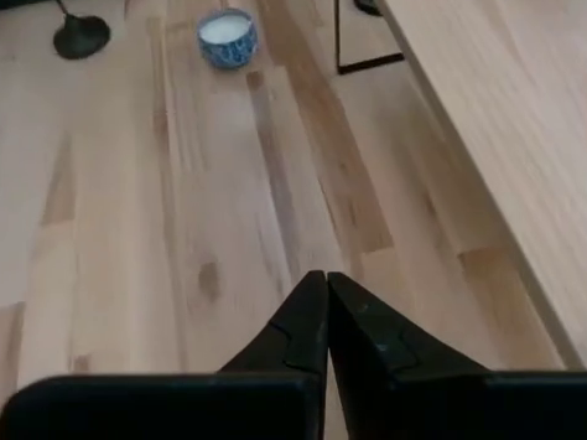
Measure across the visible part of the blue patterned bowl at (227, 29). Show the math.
Actual size ≈ 6.0 cm
Edges: (199, 46), (255, 32)
Size in pixels = sqrt((255 - 199)^2 + (46 - 32)^2) = 58 px
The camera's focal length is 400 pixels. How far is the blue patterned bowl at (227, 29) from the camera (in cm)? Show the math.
Distance = focal length * actual size / size in pixels = 400 * 6.0 / 58 = 41.4 cm
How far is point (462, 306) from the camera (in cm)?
29.9
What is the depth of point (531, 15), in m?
0.227
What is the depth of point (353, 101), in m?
0.401
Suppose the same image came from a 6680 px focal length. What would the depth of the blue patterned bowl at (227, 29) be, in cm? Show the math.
Distance = focal length * actual size / size in pixels = 6680 * 6.0 / 58 = 691.0 cm
